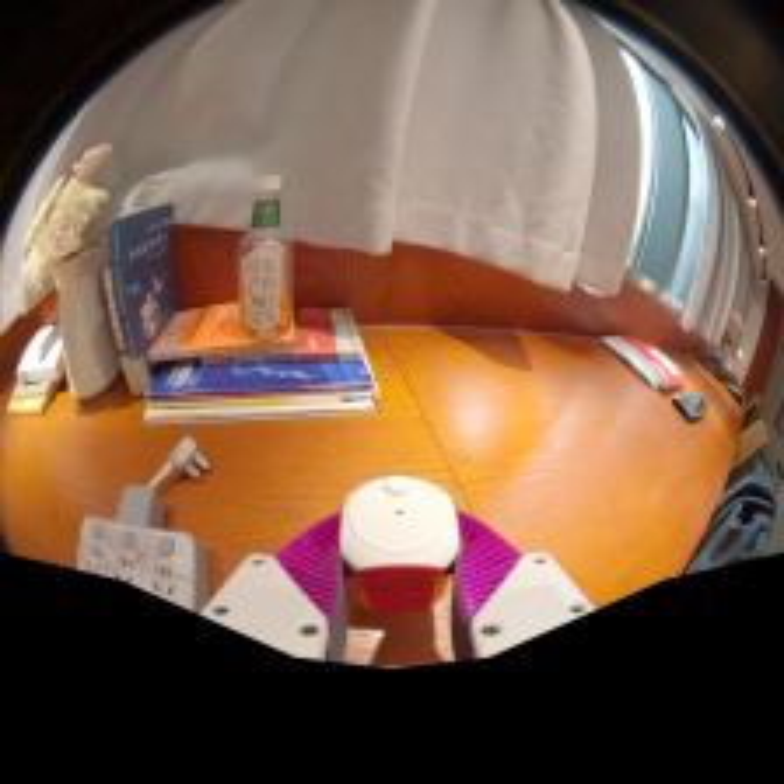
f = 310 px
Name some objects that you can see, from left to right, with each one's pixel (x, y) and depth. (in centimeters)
- blue book: [183, 376]; 32.0 cm
- orange book: [190, 334]; 35.0 cm
- clear glass bottle: [264, 253]; 29.5 cm
- white power strip: [537, 596]; 6.9 cm

